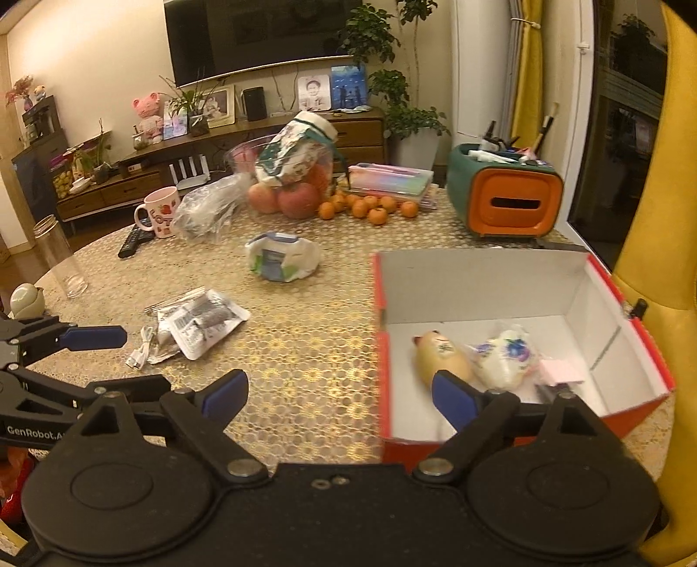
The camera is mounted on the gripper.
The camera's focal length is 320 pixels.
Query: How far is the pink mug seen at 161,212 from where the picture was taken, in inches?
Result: 23.8 inches
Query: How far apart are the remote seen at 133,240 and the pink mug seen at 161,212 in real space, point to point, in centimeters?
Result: 10.9 centimeters
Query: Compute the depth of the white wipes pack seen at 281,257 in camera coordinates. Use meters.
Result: 0.471 meters
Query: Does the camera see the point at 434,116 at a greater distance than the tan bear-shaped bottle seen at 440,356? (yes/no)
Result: yes
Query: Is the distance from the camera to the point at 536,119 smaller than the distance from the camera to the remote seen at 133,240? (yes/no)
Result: no
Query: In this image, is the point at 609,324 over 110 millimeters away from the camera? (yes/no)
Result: yes
